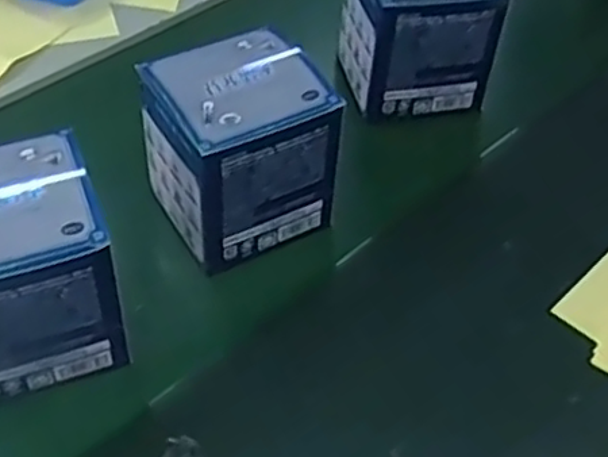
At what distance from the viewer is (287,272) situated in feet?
1.54

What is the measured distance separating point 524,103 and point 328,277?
1.575 ft

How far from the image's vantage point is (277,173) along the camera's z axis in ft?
1.36

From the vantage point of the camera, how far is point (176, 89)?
1.323ft

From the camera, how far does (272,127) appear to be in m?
0.40

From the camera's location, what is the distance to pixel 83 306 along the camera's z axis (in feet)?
1.17

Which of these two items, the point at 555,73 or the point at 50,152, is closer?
the point at 50,152

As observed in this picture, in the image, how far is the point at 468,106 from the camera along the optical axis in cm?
53.6

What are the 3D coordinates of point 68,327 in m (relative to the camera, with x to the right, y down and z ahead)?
(-0.107, 0.045, 0.363)

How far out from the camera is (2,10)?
575 mm

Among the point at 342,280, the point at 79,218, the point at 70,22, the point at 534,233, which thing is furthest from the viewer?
the point at 534,233

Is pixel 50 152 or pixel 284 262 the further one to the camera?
pixel 284 262

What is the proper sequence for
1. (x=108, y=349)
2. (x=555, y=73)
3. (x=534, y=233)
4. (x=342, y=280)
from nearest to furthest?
(x=108, y=349) < (x=342, y=280) < (x=555, y=73) < (x=534, y=233)

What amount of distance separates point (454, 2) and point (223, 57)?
14.4 centimetres

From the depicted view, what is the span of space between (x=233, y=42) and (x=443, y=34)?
13.5 cm

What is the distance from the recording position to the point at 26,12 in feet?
1.90

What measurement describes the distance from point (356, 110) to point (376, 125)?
17 mm

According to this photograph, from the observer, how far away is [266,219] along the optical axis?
1.447 feet

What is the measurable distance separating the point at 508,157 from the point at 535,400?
54.2 cm

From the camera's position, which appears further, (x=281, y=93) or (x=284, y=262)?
(x=284, y=262)

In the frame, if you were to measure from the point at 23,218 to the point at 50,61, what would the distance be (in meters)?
0.25

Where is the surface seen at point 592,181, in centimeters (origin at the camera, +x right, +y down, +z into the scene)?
(30.1, -4.9, 86.7)

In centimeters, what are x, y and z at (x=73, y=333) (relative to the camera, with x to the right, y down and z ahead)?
(-10.6, 4.8, 36.9)
